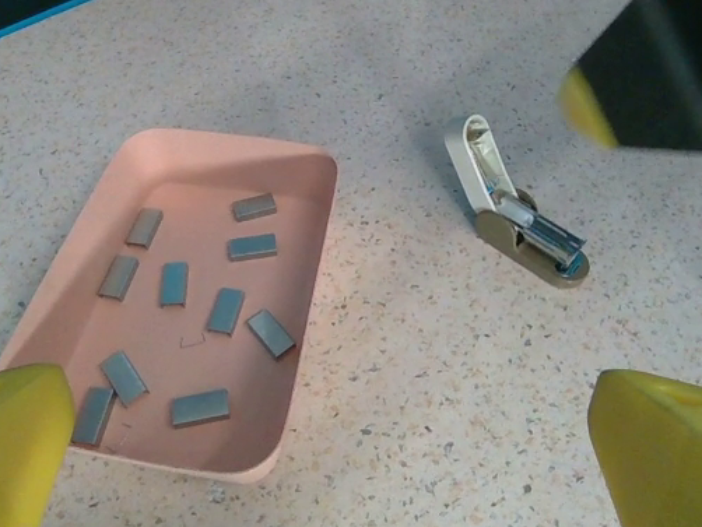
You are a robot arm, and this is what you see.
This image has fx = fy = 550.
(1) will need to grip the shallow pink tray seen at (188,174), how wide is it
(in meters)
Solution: 0.131 m
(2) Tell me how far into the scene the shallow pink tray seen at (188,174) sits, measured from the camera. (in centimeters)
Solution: 34.9 cm
